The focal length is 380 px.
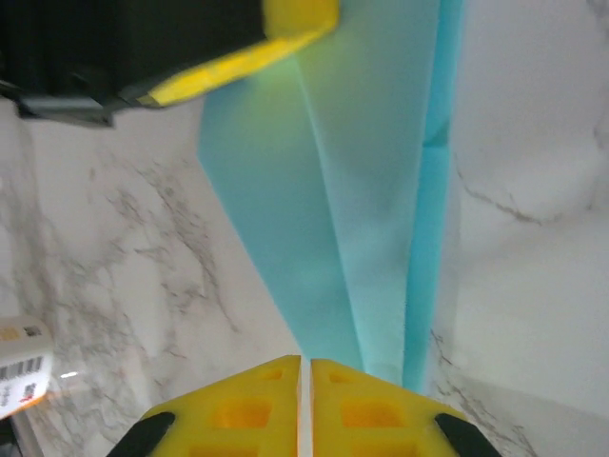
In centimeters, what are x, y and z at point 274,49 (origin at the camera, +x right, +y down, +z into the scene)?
(-0.8, -5.0, 10.3)

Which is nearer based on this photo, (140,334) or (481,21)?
(481,21)

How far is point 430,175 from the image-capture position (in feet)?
0.33

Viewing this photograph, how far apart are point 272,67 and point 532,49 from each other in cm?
8.2

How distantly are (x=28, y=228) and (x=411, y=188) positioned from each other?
29.9 centimetres

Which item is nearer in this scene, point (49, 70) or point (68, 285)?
point (49, 70)

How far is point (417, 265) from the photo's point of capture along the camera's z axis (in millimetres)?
104

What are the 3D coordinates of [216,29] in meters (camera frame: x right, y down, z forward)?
(-0.020, -0.045, 0.083)

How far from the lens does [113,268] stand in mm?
205

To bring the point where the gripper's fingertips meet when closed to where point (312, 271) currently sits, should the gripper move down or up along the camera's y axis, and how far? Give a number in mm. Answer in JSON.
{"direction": "up", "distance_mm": 23}

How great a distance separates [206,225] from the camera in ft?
0.52

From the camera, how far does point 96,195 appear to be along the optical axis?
216 millimetres

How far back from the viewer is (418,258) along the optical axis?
104 mm

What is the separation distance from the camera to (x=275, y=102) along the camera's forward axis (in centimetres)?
13.4

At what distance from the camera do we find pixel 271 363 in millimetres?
85

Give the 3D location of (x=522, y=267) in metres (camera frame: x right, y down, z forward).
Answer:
(0.052, 0.008, 0.089)

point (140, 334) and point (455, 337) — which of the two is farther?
point (140, 334)

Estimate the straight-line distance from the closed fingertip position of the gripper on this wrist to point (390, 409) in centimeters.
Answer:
2.9

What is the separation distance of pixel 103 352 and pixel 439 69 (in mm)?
221

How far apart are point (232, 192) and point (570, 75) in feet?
0.36

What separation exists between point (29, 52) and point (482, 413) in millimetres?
134

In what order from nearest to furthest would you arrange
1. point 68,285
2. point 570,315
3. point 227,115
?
point 570,315
point 227,115
point 68,285

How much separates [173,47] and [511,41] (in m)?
0.08

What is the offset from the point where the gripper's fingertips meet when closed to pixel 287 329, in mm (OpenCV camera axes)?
(-6, -1, 39)

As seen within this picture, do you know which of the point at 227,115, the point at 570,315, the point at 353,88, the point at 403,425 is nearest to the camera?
the point at 403,425

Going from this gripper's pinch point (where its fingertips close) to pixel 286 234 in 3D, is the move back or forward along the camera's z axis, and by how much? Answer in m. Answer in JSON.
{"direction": "forward", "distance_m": 0.038}

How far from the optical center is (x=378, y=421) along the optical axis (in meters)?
0.07
